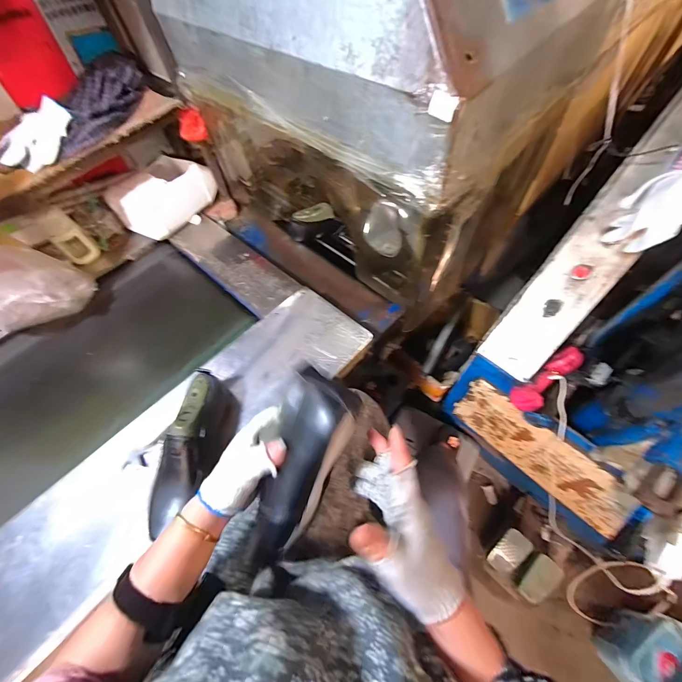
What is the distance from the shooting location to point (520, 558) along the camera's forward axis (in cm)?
104.6

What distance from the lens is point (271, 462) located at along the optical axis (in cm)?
34.5

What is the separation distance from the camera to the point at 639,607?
0.92 metres

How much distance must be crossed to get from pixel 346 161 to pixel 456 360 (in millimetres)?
834

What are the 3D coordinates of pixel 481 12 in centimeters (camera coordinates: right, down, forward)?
(16.7, -39.1, 38.4)

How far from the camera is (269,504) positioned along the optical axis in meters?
0.36

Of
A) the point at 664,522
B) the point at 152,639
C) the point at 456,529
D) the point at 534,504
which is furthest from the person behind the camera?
the point at 534,504

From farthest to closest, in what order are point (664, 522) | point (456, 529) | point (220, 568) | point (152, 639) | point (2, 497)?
point (2, 497)
point (664, 522)
point (456, 529)
point (220, 568)
point (152, 639)

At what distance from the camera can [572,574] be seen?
3.635 ft

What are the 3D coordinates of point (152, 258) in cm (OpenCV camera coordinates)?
(-54.9, -23.9, 93.9)

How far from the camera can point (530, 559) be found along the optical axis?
1.04 m

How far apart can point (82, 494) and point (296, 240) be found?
786mm

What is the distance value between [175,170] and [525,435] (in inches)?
50.03

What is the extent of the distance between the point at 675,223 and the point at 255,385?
0.77 metres

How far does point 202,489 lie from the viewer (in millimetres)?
375

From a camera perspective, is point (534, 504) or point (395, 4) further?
point (534, 504)

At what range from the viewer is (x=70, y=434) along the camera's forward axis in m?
0.86

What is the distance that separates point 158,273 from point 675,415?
1202mm

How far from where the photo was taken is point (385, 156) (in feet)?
1.69

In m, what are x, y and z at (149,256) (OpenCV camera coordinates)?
(-0.555, -0.244, 0.936)

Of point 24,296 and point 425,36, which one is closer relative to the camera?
point 425,36

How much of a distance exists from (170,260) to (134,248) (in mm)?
105

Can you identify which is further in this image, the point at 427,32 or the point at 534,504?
the point at 534,504
